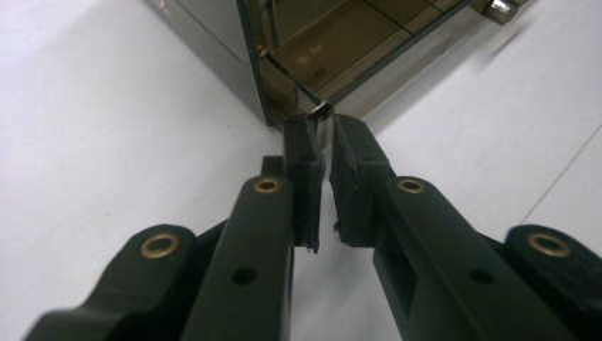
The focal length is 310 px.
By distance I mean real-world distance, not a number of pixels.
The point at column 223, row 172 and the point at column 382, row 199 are 0.071 metres apart.
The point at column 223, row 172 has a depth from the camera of 0.123 metres.
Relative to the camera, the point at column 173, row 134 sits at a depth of 0.131 metres.
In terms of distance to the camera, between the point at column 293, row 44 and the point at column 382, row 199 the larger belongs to the point at column 293, row 44.
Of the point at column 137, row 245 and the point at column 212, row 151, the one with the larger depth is the point at column 212, row 151.
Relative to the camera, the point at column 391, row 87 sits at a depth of 0.127 metres.
